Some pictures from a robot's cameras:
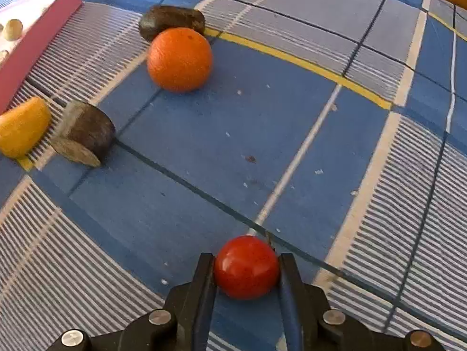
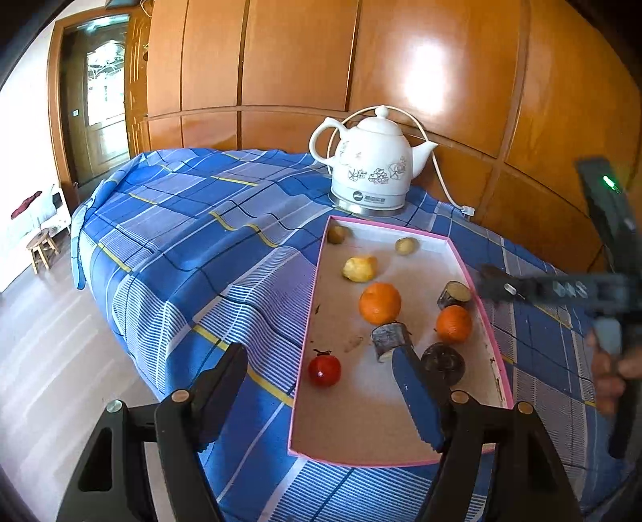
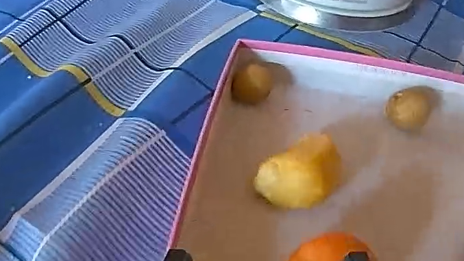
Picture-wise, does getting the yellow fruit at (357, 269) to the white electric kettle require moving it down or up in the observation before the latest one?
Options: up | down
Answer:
up
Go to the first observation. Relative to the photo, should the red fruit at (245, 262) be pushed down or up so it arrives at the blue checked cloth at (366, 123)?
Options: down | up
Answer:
up
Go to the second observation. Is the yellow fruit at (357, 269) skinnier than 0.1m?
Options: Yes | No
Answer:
Yes
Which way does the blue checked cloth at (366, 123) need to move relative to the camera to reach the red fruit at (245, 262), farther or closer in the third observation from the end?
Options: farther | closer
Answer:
closer
